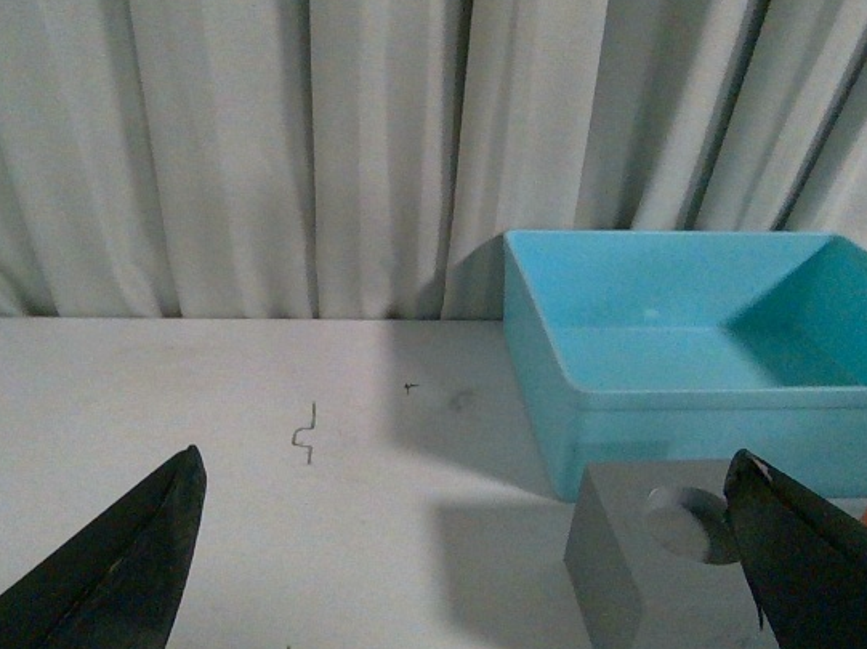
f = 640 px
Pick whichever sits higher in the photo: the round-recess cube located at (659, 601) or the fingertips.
the fingertips
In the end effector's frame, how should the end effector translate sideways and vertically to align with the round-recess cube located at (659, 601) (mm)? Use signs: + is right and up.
(+109, -179)
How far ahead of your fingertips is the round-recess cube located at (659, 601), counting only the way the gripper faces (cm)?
10
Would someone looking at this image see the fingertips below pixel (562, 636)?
no
